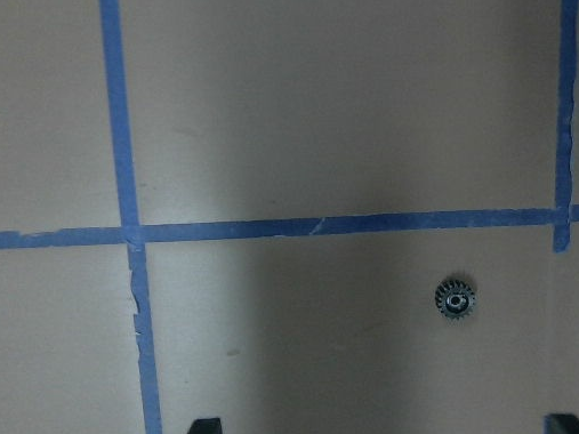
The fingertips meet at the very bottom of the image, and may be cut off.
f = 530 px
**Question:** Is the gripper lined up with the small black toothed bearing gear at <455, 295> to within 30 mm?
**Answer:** no

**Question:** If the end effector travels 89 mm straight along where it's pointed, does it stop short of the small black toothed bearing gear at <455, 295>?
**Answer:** yes

